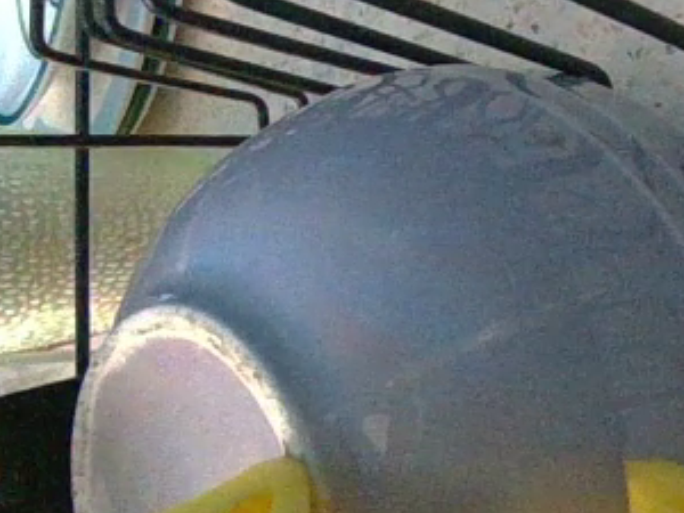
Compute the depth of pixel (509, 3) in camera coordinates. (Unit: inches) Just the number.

7.8

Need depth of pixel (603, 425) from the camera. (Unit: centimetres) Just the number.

9.3

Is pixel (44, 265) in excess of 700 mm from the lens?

no

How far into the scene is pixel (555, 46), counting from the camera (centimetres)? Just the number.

18.7

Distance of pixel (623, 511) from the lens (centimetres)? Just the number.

9.2

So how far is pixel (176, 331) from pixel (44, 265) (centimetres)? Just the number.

19.7

